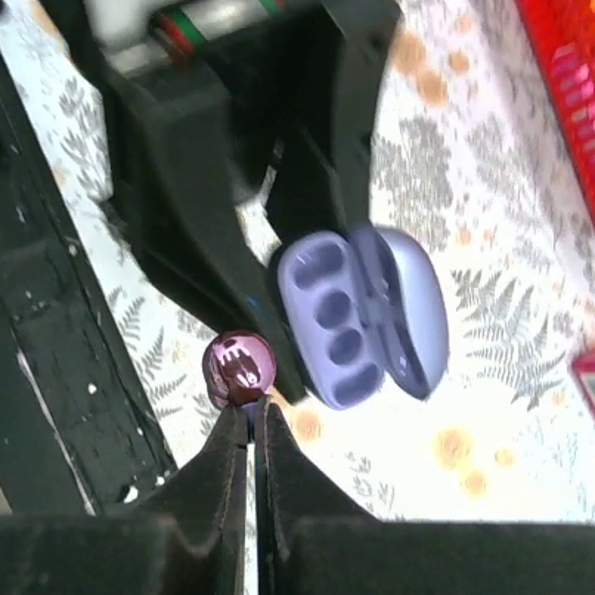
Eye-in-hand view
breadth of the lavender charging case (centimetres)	4.7
